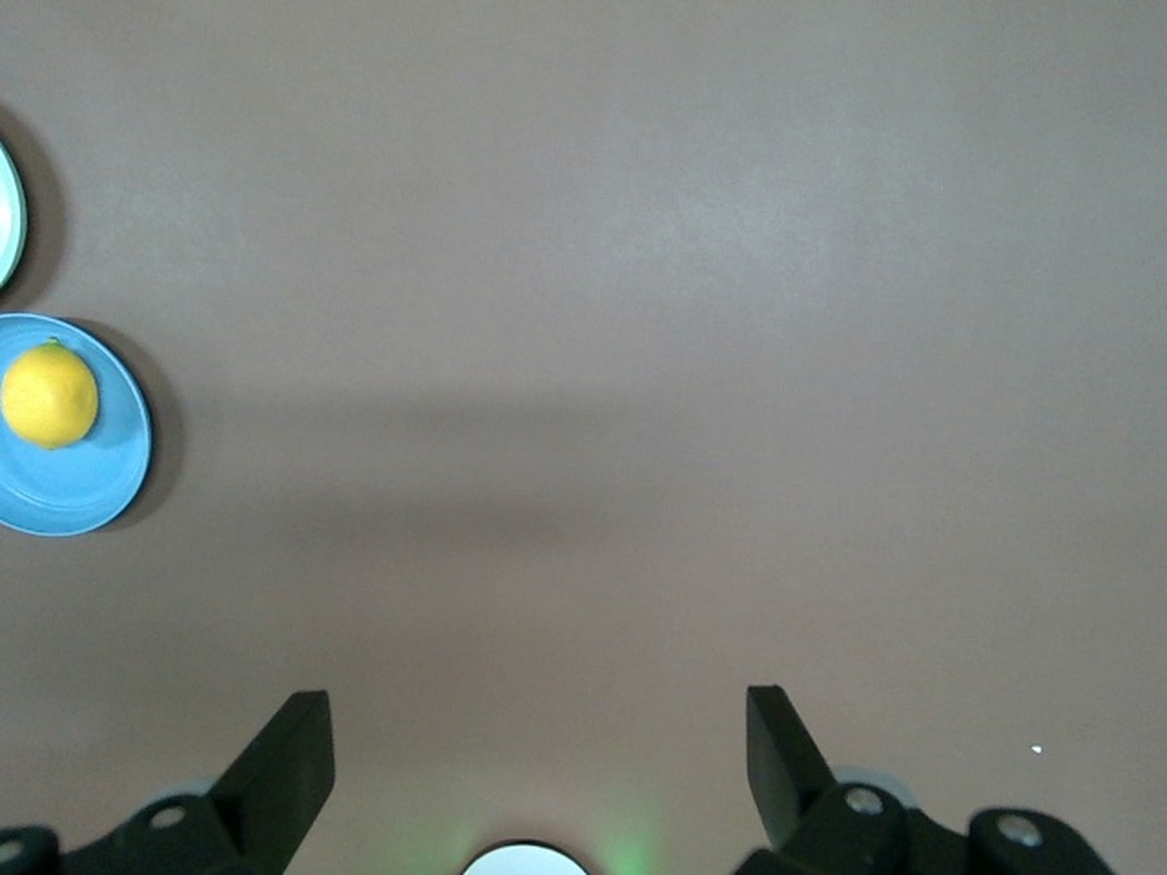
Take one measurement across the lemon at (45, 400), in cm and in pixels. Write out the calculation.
Real size: about 7.7 cm
Endpoints: (15, 432), (84, 362)
Apparent size = sqrt((84 - 15)^2 + (432 - 362)^2) = 98 px
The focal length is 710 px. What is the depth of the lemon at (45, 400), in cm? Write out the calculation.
Distance from the camera = focal length * real size / apparent size = 710 * 7.7 / 98 = 55.8 cm
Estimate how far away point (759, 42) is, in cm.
54.6
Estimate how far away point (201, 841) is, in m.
0.097
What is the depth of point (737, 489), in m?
0.623
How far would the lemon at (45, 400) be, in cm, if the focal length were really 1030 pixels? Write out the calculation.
Distance from the camera = focal length * real size / apparent size = 1030 * 7.7 / 98 = 80.9 cm
